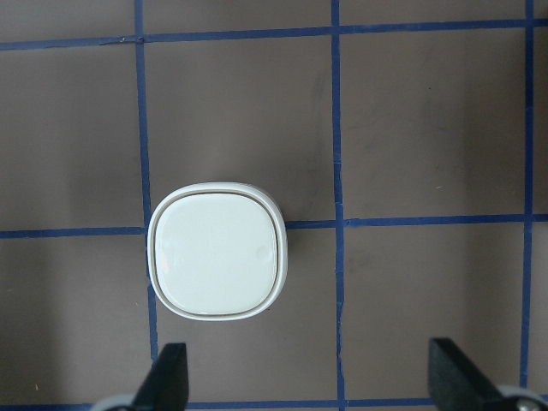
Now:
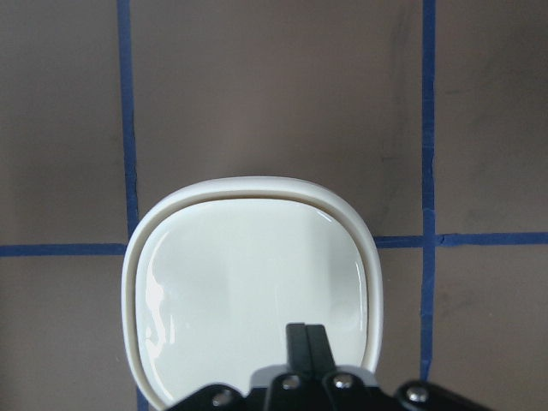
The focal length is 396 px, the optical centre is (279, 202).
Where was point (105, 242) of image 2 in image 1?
[128, 226]
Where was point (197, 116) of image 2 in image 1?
[188, 144]
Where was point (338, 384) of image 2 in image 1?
on the gripper
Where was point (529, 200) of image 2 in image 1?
[403, 196]
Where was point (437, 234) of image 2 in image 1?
[344, 219]
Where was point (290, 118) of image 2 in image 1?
[248, 145]
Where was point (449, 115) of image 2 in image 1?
[350, 142]
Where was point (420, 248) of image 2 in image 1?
[334, 228]
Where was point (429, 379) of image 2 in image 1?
[342, 314]
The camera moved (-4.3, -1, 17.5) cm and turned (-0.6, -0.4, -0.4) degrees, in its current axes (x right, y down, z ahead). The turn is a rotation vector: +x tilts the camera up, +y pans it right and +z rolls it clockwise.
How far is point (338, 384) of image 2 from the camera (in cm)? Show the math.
Same point in image 1: it moves with the camera, so can't triangulate
Depth by eye ≈ 11.1 cm
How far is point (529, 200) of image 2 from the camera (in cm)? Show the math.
Same point in image 1: (403, 196)
Lens distortion: small
Without the rotation = (403, 196) rotated by (0.6, 0.4, 0.4) degrees = (406, 193)
Disparity in x = 406 - 529 = -123 px
Pixels from centre = 406 - 279 = 127 px
Depth = (focal length * move right - pixels from centre * move ahead) / disparity = (396 * (-4.3) - 127 * 17.5) / (-123) = (-1702.8 - 2222.5) / (-123) = -3925.3 / (-123) = 31.9 cm
